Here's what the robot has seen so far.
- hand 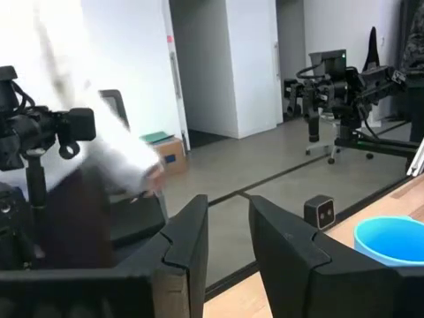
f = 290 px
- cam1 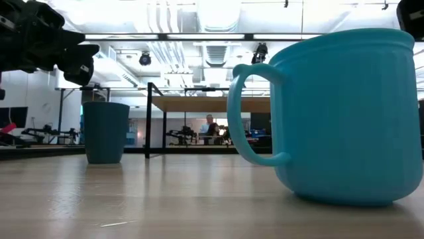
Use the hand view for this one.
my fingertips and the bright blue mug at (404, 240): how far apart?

Around 315mm

